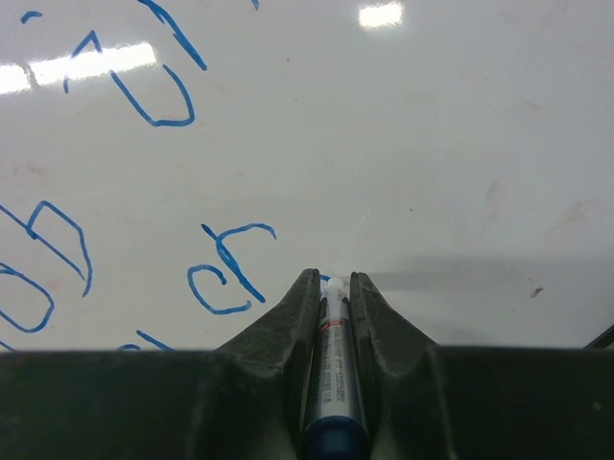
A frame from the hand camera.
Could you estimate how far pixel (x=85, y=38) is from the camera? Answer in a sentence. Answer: Pixel (x=85, y=38) appears at a camera distance of 18.0 centimetres.
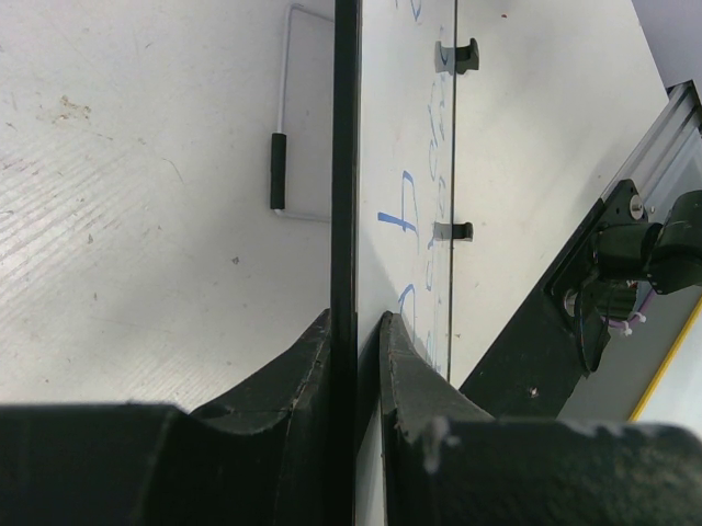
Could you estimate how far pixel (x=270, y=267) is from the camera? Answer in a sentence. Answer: Pixel (x=270, y=267) appears at a camera distance of 33.7 centimetres.
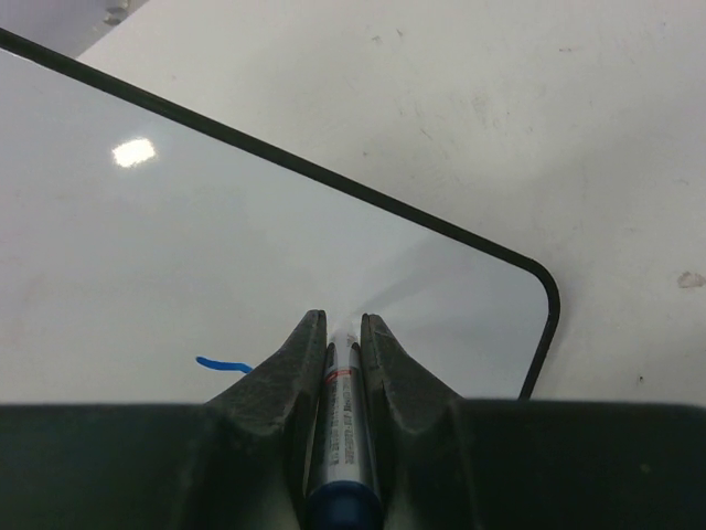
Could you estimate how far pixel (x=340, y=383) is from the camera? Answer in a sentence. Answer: Pixel (x=340, y=383) appears at a camera distance of 10.5 centimetres.
